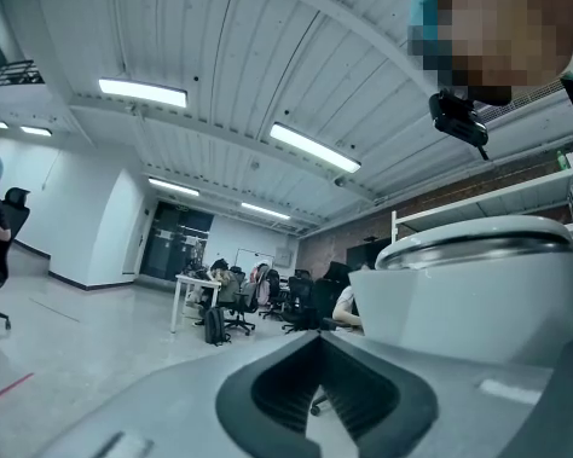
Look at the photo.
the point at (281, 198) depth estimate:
447 centimetres.
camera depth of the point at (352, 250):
303 centimetres.
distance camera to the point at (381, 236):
297 centimetres.
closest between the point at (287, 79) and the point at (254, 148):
The point at (287, 79).
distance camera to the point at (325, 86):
163 centimetres.
